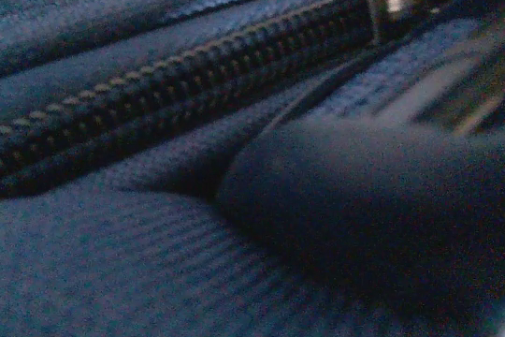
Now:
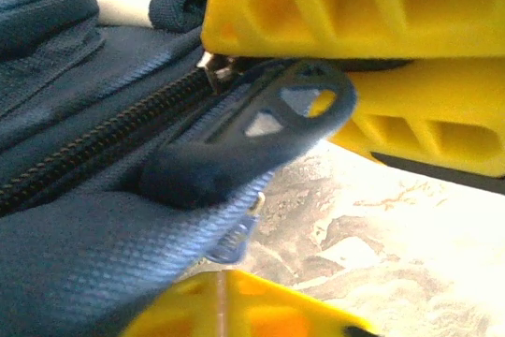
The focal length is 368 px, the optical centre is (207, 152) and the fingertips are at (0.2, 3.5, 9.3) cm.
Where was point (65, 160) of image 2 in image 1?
[87, 114]
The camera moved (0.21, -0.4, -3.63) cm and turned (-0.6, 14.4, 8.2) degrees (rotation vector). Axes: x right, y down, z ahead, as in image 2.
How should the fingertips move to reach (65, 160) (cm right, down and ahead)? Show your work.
Same point in image 1: (87, 114)
Lens distortion: small
With the camera's turn undone = (87, 114) rotated by (0.6, -14.4, -8.2) degrees = (-32, 132)
Disparity in x = -32 - 65 = -97 px
Pixels from centre = -32 - 207 = -239 px
Depth = (focal length * move right - pixels from centre * move ahead) / disparity = (368 * 0.21 - (-239) * (-3.63)) / (-97) = (77.28 - 867.57) / (-97) = -790.29 / (-97) = 8.1 cm
Right of the camera = (x - centre x) * depth / focal length = (65 - 207) * 8.1 / 368 = -3.1 cm
Down from the camera = (y - centre y) * depth / focal length = (160 - 152) * 8.1 / 368 = 0.2 cm
Offset = (right, down, depth) - fingertips = (-3.1, 0.2, 8.1) - (0.2, 3.5, 9.3) = (-3.3, -3.3, -1.2) cm
Between the fingers? no
